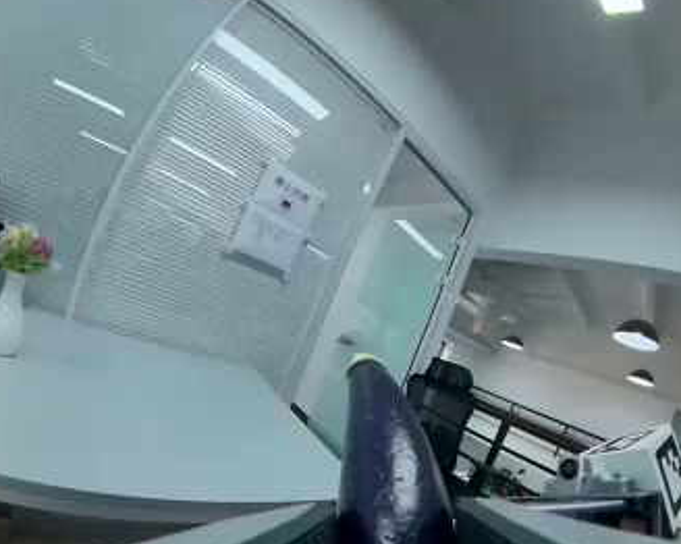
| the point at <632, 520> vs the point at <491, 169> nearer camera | The point at <632, 520> |
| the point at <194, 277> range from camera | 1.40 m |
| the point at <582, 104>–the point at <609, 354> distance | 4.62 m |
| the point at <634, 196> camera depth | 1.60 m |
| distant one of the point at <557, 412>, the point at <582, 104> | The point at <557, 412> |
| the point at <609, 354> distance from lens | 4.32 m |
